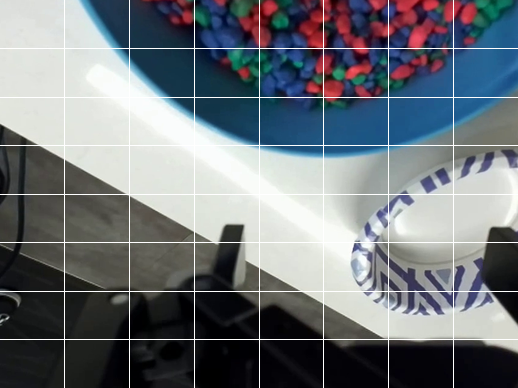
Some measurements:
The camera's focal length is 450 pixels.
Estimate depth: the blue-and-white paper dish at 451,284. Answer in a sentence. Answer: The z-distance from the camera to the blue-and-white paper dish at 451,284 is 32.7 cm.
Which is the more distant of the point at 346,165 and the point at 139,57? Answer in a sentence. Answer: Depth comparison of the point at 346,165 and the point at 139,57: the farther is the point at 346,165.
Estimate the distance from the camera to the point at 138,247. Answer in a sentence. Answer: The z-distance from the camera to the point at 138,247 is 158.5 cm.
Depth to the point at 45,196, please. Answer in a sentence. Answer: The camera sees the point at 45,196 at a depth of 140.0 cm.
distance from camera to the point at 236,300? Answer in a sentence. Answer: Along the camera's viewing axis, the point at 236,300 is 10.8 cm out.
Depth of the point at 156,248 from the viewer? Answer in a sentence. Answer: The point at 156,248 sits 160.2 cm from the camera.
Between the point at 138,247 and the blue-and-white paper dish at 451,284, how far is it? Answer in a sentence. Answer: Between the blue-and-white paper dish at 451,284 and the point at 138,247, the distance is 138.6 cm.
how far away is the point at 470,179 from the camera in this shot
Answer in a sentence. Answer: Measured from the camera, the point at 470,179 is 28.1 cm away.
